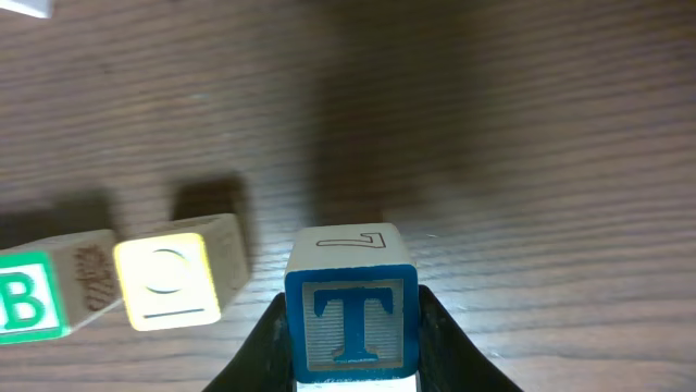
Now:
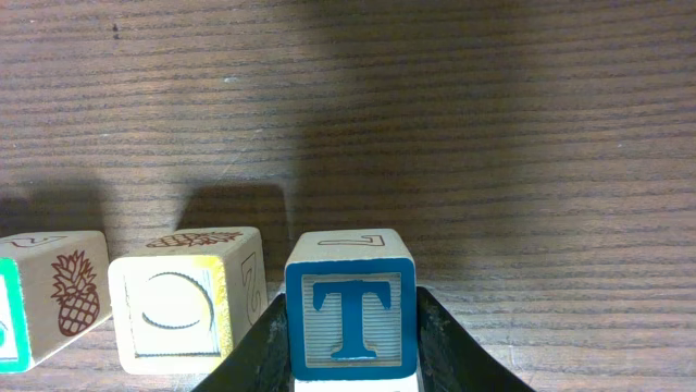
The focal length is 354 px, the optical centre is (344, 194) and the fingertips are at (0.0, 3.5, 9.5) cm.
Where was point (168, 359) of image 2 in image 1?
[168, 317]
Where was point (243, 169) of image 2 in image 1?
[218, 166]
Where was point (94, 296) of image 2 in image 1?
[110, 281]
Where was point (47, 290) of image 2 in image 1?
[72, 275]
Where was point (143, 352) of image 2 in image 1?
[149, 313]
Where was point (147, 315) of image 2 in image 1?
[148, 284]
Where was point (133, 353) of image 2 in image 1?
[142, 315]
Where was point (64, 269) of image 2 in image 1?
[84, 259]
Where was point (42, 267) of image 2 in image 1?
[68, 257]
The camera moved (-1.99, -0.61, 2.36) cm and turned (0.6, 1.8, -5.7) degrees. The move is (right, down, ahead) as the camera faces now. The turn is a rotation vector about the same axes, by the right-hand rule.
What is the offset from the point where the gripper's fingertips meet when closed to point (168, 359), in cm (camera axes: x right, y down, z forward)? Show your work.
Same point in image 1: (168, 317)
Lens distortion: small
Without the rotation = (168, 317) rotated by (-0.6, -1.8, 5.7) degrees = (141, 304)
Shift in y = 304 - 359 = -55 px
Pixels from centre = 304 - 194 = 110 px
Depth = (focal length × move down - pixels from centre × move ahead) / shift = (354 × (-0.61) - 110 × 2.36) / (-55) = (-215.94 - 259.6) / (-55) = -475.54 / (-55) = 8.6 cm
Right of the camera = (x - centre x) × depth / focal length = (168 - 344) × 8.6 / 354 = -4.3 cm
Down from the camera = (y - centre y) × depth / focal length = (359 - 194) × 8.6 / 354 = 4.0 cm
Offset = (right, down, depth) - fingertips = (-4.3, 4.0, 8.6) - (0.0, 3.5, 9.5) = (-4.3, 0.5, -0.9) cm
Is that point where the fingertips would close? maybe
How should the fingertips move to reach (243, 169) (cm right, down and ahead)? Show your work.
Same point in image 1: (218, 166)
Lens distortion: small
Without the rotation = (218, 166) rotated by (-0.6, -1.8, 5.7) degrees = (209, 156)
Shift in x = 209 - 243 = -34 px
Pixels from centre = 209 - 344 = -135 px
Depth = (focal length × move right - pixels from centre × move ahead) / shift = (354 × (-1.99) - (-135) × 2.36) / (-34) = (-704.46 - (-318.6)) / (-34) = -385.86 / (-34) = 11.3 cm
Right of the camera = (x - centre x) × depth / focal length = (243 - 344) × 11.3 / 354 = -3.2 cm
Down from the camera = (y - centre y) × depth / focal length = (169 - 194) × 11.3 / 354 = -0.8 cm
Offset = (right, down, depth) - fingertips = (-3.2, -0.8, 11.3) - (0.0, 3.5, 9.5) = (-3.2, -4.3, 1.8) cm
Is that point where the fingertips would close? no
